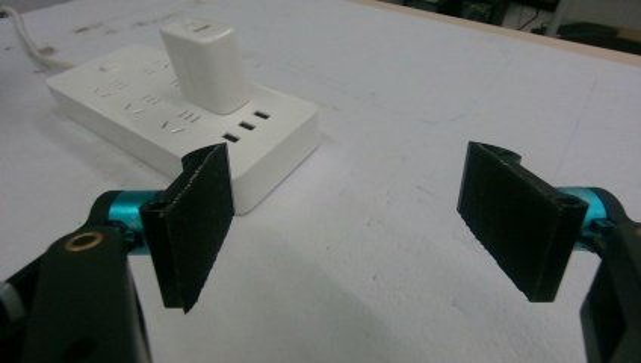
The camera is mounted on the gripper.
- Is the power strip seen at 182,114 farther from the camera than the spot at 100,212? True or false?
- true
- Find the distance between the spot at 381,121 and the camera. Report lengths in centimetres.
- 25.3 centimetres
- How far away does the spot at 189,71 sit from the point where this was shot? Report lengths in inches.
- 8.2 inches
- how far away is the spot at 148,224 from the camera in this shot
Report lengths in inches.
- 2.9 inches
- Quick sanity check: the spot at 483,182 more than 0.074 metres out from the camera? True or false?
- true
